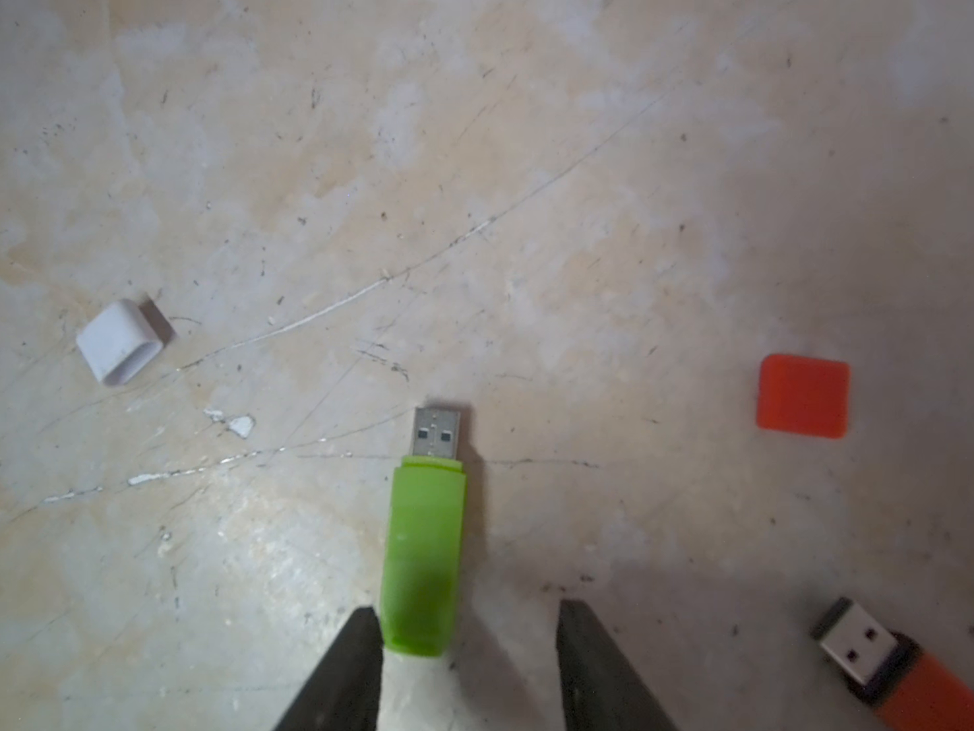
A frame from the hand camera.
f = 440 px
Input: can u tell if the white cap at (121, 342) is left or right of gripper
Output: left
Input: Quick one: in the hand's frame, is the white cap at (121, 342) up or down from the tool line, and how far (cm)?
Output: up by 4.3 centimeters
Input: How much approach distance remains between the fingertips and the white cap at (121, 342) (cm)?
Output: 5.5 centimeters
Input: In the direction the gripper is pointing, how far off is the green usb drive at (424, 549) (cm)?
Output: 2.0 centimeters
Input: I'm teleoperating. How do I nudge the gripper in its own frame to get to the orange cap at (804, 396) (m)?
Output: right by 0.081 meters, then up by 0.039 meters, then forward by 0.033 meters
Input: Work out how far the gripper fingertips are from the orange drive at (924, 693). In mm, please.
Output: 99 millimeters
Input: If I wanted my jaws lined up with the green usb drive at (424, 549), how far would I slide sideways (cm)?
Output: left by 1.1 centimeters
